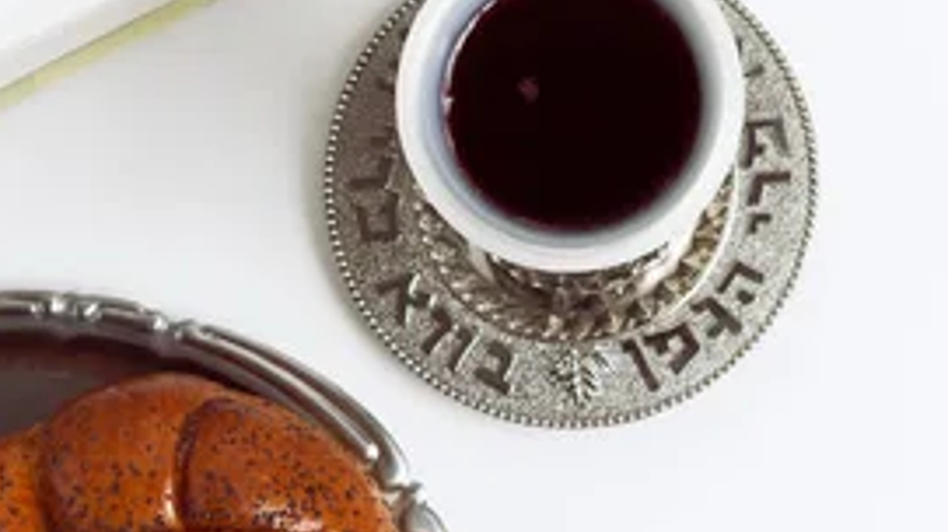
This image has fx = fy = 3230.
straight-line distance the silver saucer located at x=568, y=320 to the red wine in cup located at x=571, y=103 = 6.8 centimetres
